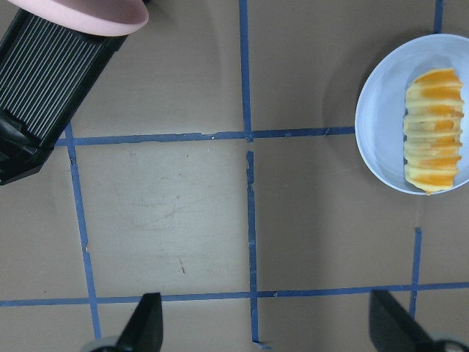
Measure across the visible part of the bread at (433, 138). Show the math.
Real size ≈ 14.9 cm
Edge pixels: (433, 69), (433, 192)
Apparent size = 192 − 69 = 123 px
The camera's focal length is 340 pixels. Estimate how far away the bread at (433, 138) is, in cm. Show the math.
Depth = focal length × real size ÷ apparent size = 340 × 14.9 ÷ 123 = 41.2 cm
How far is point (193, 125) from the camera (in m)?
0.449
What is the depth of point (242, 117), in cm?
44.7
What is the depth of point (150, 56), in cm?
42.9
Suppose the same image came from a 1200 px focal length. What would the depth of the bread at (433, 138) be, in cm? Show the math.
Depth = focal length × real size ÷ apparent size = 1200 × 14.9 ÷ 123 = 145.4 cm
